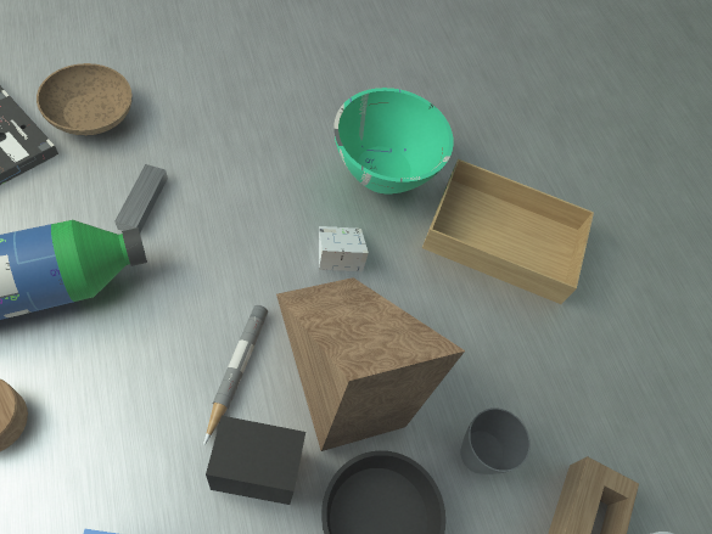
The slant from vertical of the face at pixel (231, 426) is 90°.
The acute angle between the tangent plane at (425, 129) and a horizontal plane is 66°.
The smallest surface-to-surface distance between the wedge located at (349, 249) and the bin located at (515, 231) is 58 millimeters.
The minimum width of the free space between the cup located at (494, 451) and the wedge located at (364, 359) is 40 millimeters.
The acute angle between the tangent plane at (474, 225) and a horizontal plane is 0°.
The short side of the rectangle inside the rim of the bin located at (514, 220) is 89 millimeters.
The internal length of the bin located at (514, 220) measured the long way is 138 millimeters.
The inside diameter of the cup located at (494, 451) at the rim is 45 millimeters.
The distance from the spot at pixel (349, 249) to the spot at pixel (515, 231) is 180 millimeters.
